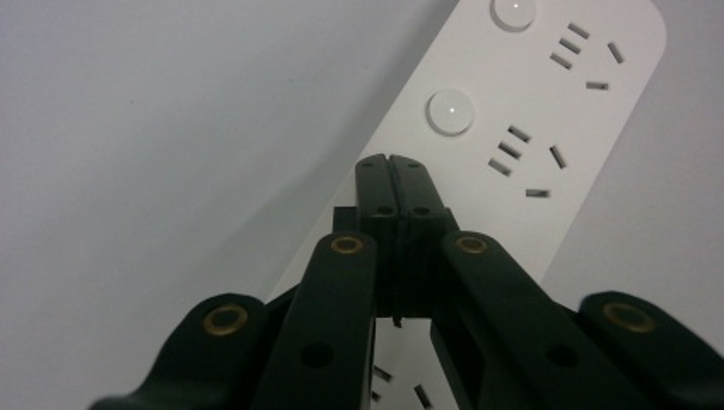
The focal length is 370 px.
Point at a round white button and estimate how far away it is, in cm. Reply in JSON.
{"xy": [448, 111], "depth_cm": 11.7}
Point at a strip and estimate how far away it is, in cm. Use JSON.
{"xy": [548, 111], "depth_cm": 12.1}
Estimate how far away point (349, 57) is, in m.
0.150
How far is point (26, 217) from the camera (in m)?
0.136
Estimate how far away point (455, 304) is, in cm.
6.9
